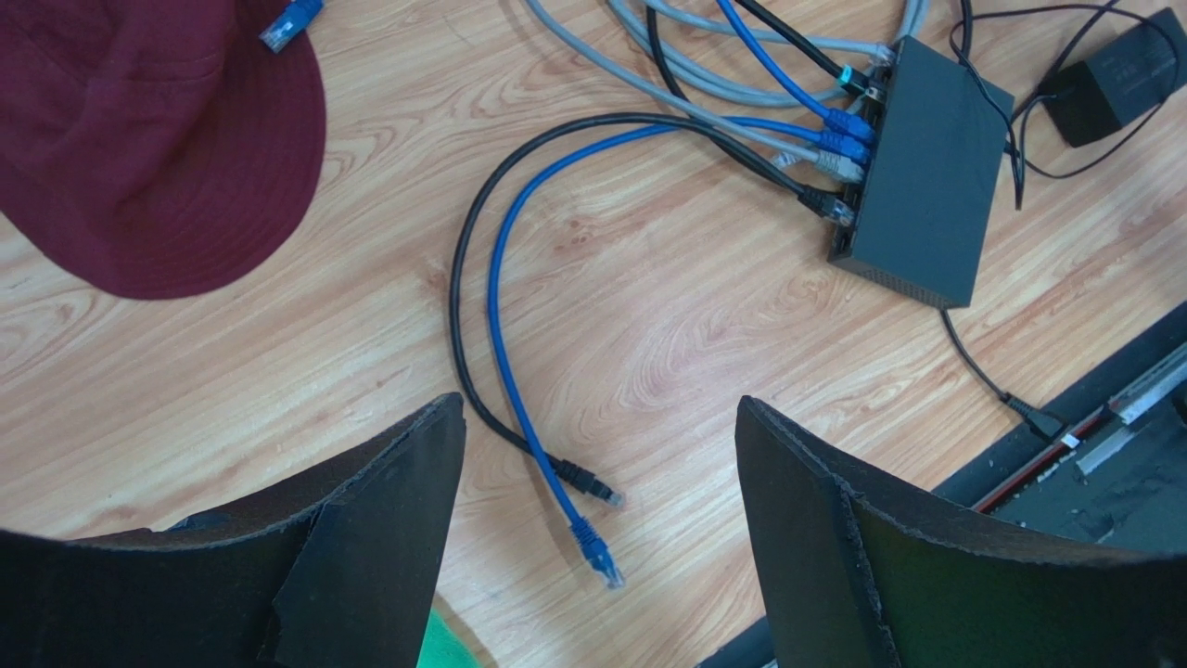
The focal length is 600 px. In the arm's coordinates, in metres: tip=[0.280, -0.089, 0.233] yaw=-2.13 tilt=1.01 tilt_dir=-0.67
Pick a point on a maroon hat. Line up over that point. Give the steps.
Maroon hat: at (162, 119)
Going straight down, the gripper lands at: (540, 416)
Gap right in the image ≈ -0.174 m
Gap up in the image ≈ 0.128 m
Image right, in the arm's axes = (cos(yaw), sin(yaw)) = (cos(-2.13), sin(-2.13)) = (-0.531, -0.848)
Image up, in the arm's axes = (-sin(yaw), cos(yaw)) = (0.848, -0.531)
Move = gap right * image right + gap up * image up = -0.174 * (-0.531, -0.848) + 0.128 * (0.848, -0.531) = (0.201, 0.080) m
Target = tip + move = (0.280, -0.089) + (0.201, 0.080) = (0.481, -0.009) m
Length of the move = sqrt(0.201^2 + 0.080^2) = 0.216 m
Lined up before moving (within 0.02 m)? 0.216 >= 0.02, so no
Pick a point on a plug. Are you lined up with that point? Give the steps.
Plug: at (595, 553)
Going straight down, the gripper lands at: (540, 416)
Gap right in the image ≈ 0.031 m
Gap up in the image ≈ -0.075 m
Image right, in the arm's axes = (cos(yaw), sin(yaw)) = (cos(-2.13), sin(-2.13)) = (-0.531, -0.848)
Image up, in the arm's axes = (-sin(yaw), cos(yaw)) = (0.848, -0.531)
Move = gap right * image right + gap up * image up = 0.031 * (-0.531, -0.848) + (-0.075) * (0.848, -0.531) = (-0.080, 0.014) m
Target = tip + move = (0.280, -0.089) + (-0.080, 0.014) = (0.200, -0.075) m
Length of the move = sqrt((-0.080)^2 + 0.014^2) = 0.081 m
Lined up (within 0.02 m)? 0.081 >= 0.02, so no
